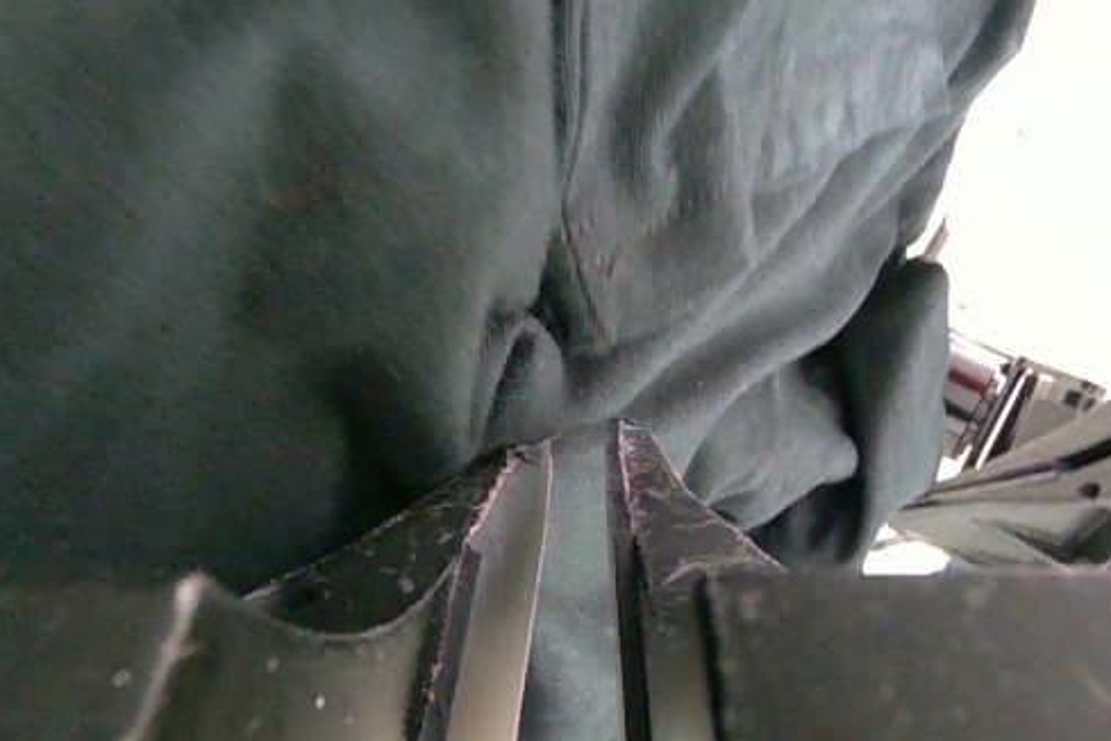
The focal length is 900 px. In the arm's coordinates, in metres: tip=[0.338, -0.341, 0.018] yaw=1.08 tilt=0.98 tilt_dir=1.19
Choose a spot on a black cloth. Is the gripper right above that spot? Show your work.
Black cloth: at (314, 185)
Spot straight below the gripper: (539, 421)
Error right in the picture ≈ -0.018 m
Error up in the picture ≈ 0.053 m
Picture right, in the arm's axes = (cos(yaw), sin(yaw)) = (cos(1.08), sin(1.08)) = (0.471, 0.882)
Picture up, in the arm's axes = (-sin(yaw), cos(yaw)) = (-0.882, 0.471)
Move = error right · picture right + error up · picture up = -0.018 · (0.471, 0.882) + 0.053 · (-0.882, 0.471) = (-0.055, 0.009) m
Goal = tip + move = (0.338, -0.341) + (-0.055, 0.009) = (0.283, -0.332) m
Distance to move = √((-0.055)² + 0.009²) = 0.056 m
Lined up (within 0.02 m)? 0.056 ≥ 0.02, so no
